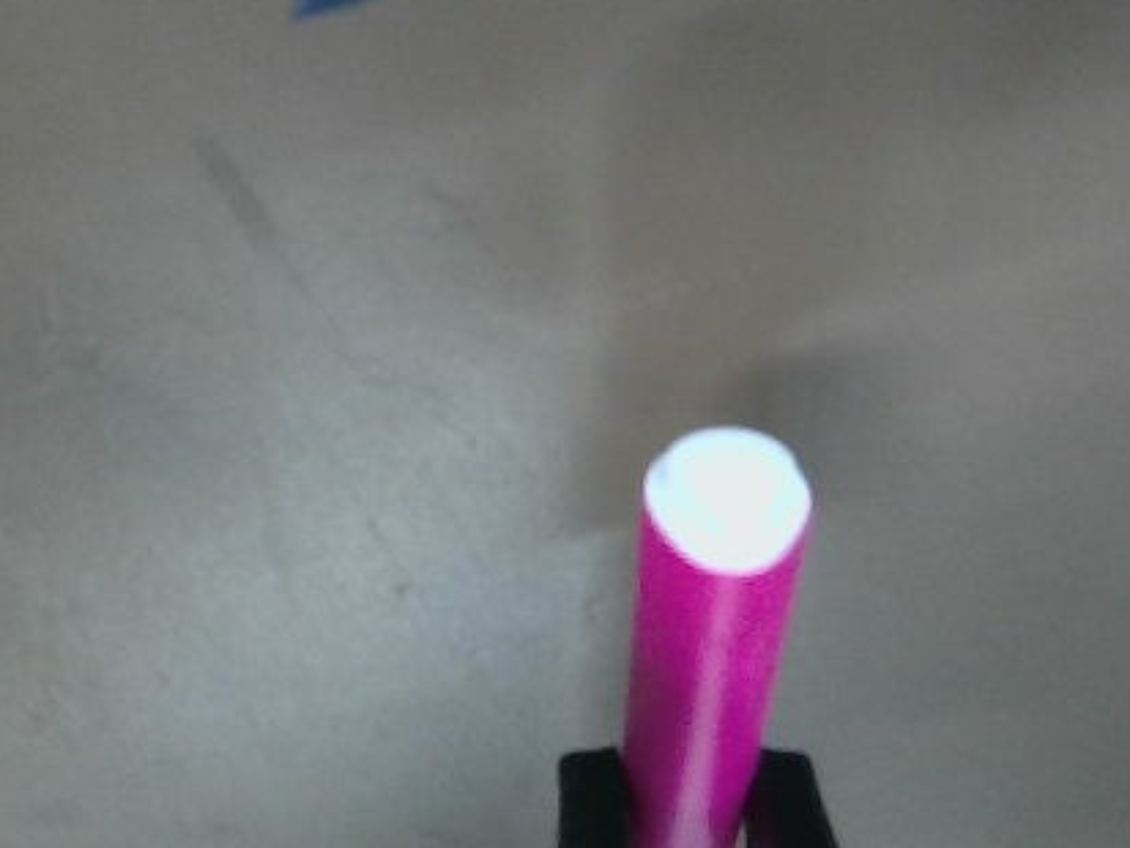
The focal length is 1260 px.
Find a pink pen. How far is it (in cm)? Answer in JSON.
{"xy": [729, 496], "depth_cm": 11.1}
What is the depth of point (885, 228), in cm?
13.2
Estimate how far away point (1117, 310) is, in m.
0.140
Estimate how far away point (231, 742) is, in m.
0.183
